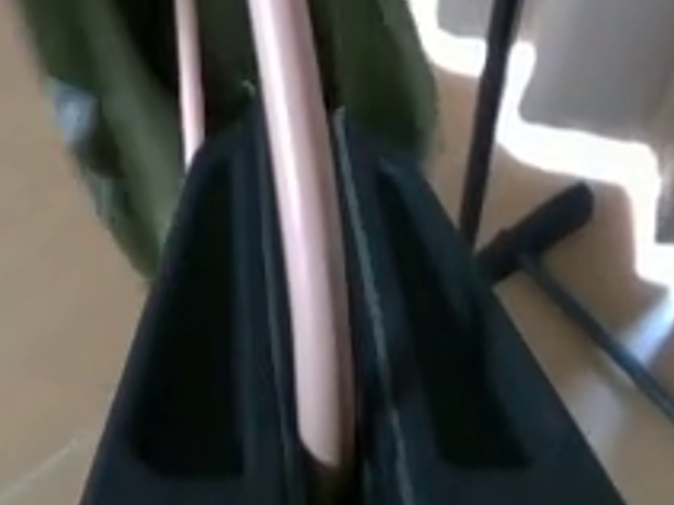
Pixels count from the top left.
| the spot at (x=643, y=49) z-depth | 94.0 cm |
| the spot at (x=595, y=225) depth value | 116.3 cm |
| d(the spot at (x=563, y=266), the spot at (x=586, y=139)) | 14.3 cm |
